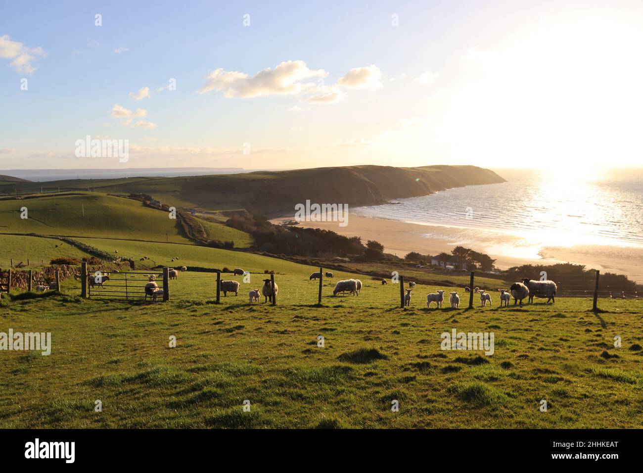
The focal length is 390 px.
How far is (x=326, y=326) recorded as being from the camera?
60.4 ft

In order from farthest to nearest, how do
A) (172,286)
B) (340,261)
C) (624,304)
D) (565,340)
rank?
(340,261) > (172,286) > (624,304) > (565,340)

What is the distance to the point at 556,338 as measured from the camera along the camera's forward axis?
52.7 ft

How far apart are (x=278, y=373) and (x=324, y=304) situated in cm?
1389

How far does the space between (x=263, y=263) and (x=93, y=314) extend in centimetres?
3569

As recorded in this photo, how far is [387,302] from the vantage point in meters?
27.3

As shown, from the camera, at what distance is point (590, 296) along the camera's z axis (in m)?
36.7

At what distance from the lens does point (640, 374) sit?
36.6ft

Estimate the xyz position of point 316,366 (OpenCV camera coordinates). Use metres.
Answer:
(-0.16, 4.04, 12.09)

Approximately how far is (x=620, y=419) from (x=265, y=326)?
45.4 ft

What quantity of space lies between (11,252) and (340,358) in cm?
4725

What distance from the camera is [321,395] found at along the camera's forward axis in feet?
33.7

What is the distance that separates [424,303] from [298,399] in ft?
66.2

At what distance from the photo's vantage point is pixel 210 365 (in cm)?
1266

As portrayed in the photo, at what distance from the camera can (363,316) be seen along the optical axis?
70.2ft

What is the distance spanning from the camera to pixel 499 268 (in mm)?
68562

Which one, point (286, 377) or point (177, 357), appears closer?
point (286, 377)

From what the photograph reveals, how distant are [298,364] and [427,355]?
14.7 feet

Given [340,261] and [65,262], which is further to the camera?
[340,261]

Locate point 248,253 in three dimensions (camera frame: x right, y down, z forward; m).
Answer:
(-12.67, 2.94, 67.38)

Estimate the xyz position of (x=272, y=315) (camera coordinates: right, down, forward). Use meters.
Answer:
(-2.68, 4.37, 21.48)

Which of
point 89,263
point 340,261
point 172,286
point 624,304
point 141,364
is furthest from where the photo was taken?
point 340,261

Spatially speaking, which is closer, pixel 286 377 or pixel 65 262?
pixel 286 377
